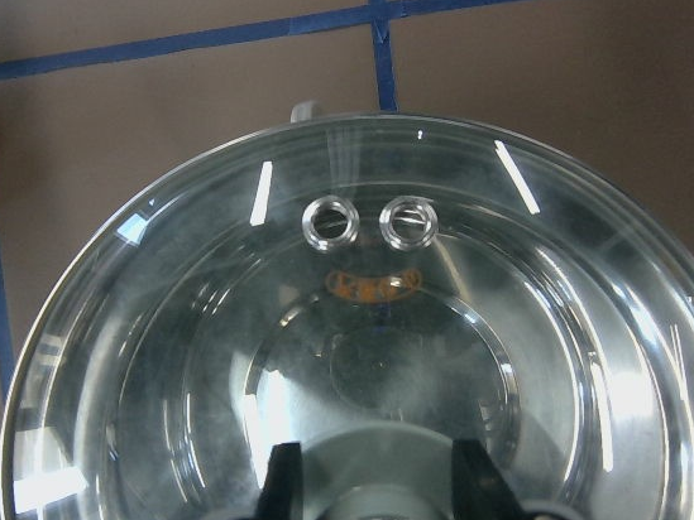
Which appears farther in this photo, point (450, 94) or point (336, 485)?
point (450, 94)

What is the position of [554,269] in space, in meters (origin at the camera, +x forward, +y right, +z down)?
(0.222, 0.078, 0.004)

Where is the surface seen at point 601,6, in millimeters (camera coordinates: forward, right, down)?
(317, 138, -138)

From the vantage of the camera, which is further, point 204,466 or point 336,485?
point 204,466

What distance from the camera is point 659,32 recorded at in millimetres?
316

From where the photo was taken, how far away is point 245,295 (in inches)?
9.63

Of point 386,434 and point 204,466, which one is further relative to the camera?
point 204,466

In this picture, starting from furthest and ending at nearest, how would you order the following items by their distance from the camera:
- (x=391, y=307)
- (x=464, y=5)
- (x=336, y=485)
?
(x=464, y=5), (x=391, y=307), (x=336, y=485)

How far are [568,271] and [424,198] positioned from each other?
6.0 centimetres

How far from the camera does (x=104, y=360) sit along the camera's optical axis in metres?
0.202

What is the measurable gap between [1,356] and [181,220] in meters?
0.212

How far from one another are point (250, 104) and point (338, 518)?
24.3 centimetres

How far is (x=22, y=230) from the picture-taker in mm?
338

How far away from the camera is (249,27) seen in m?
0.327

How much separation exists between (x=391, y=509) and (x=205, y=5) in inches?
11.41

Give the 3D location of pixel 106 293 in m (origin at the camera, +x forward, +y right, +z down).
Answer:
(0.196, -0.081, 0.011)

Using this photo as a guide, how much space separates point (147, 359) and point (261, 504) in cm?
10.9

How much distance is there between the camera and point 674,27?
0.315 metres

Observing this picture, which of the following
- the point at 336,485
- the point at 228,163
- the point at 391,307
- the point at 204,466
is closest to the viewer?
the point at 336,485

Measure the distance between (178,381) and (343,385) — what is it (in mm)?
77

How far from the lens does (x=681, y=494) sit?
0.201 metres

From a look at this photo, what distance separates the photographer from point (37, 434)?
7.42 inches

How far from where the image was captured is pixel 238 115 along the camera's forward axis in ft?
1.079
